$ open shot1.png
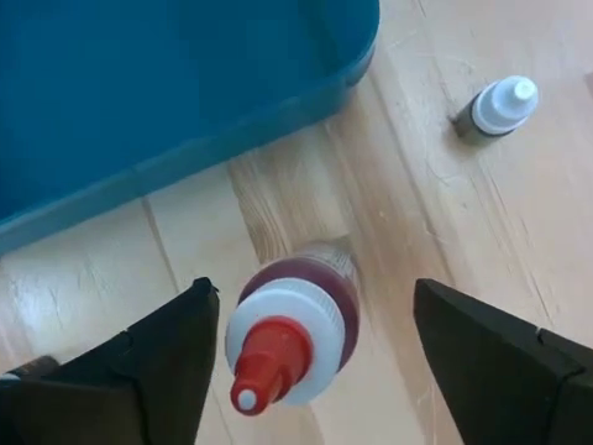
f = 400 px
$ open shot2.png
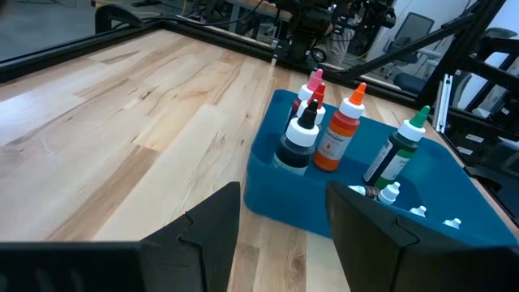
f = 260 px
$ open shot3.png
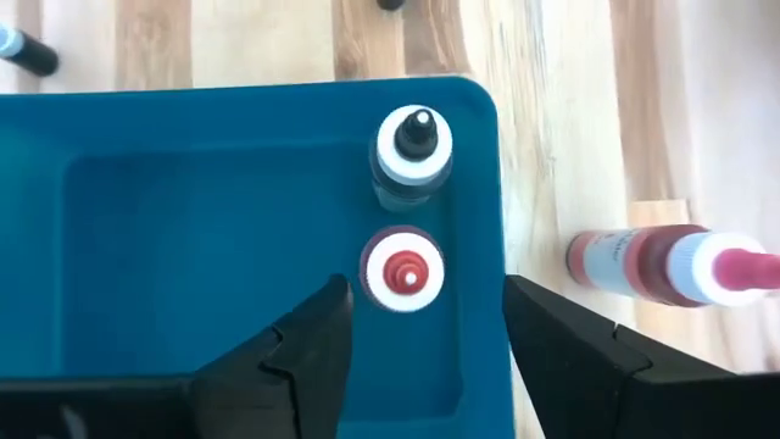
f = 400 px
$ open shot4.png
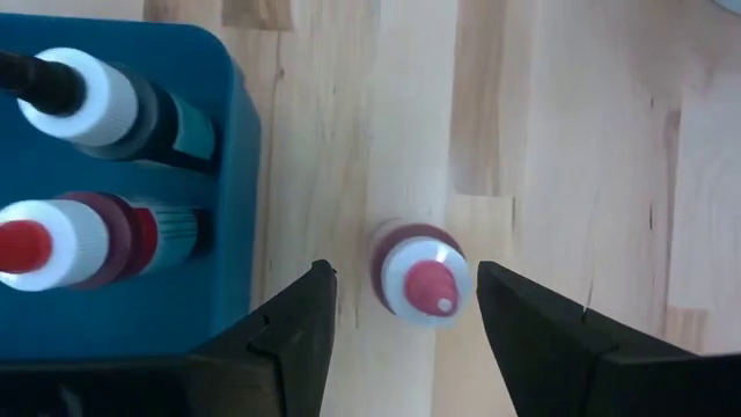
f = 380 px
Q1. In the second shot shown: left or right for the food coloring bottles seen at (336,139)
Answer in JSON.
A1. {"answer": "right"}

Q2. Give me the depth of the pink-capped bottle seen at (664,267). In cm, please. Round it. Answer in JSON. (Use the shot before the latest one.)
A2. {"answer_cm": 16}

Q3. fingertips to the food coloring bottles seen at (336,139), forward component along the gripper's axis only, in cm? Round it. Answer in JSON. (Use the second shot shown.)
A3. {"answer_cm": 22}

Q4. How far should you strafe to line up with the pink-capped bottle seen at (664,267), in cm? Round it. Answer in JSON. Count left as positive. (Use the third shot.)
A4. {"left_cm": -10}

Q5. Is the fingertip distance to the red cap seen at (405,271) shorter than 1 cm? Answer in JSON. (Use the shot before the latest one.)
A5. {"answer": false}

